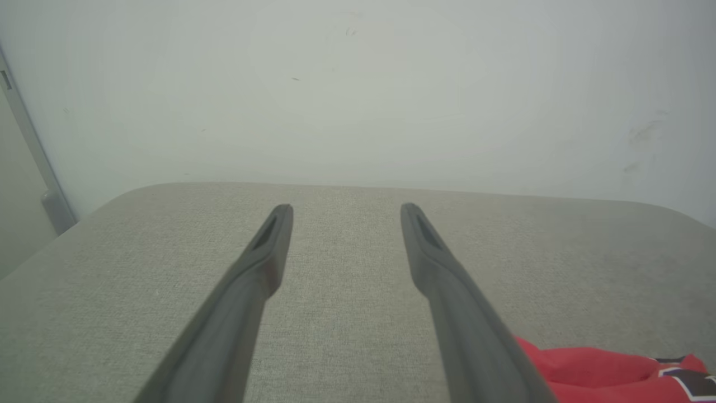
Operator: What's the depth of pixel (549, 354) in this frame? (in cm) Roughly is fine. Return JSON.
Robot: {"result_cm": 22}
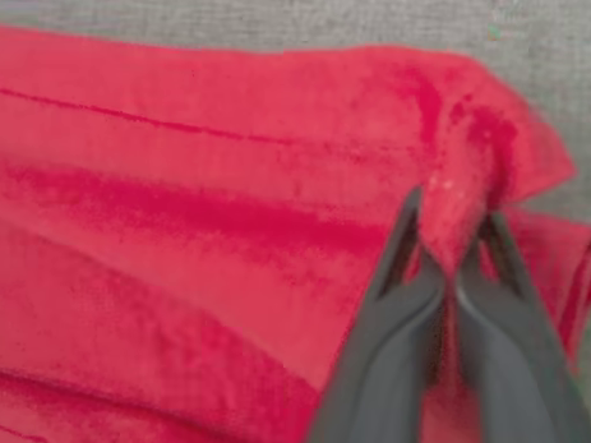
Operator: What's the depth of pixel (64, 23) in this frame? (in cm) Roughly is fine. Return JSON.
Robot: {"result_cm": 20}
